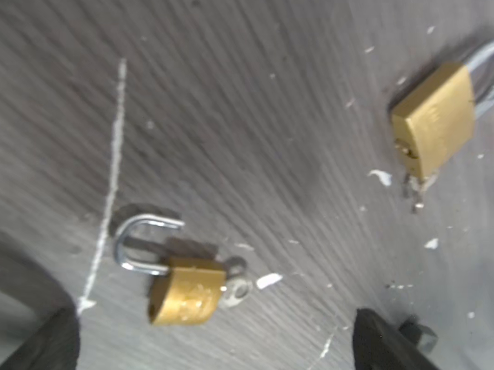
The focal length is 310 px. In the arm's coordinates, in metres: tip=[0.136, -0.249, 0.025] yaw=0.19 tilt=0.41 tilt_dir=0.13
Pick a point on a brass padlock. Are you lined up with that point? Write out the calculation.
Brass padlock: pixel (434, 117)
Spot straight below the gripper: (199, 307)
Error right in the picture ≈ 0.088 m
Error up in the picture ≈ 0.047 m
Picture right, in the arm's axes = (cos(yaw), sin(yaw)) = (cos(0.19), sin(0.19)) = (0.982, 0.189)
Picture up, in the arm's axes = (-sin(yaw), cos(yaw)) = (-0.189, 0.982)
Move = error right × picture right + error up × picture up = 0.088 × (0.982, 0.189) + 0.047 × (-0.189, 0.982) = (0.078, 0.063) m
Goal = tip + move = (0.136, -0.249) + (0.078, 0.063) = (0.214, -0.186) m
Distance to move = √(0.078² + 0.063²) = 0.100 m
Lined up (within 0.02 m)? 0.100 ≥ 0.02, so no
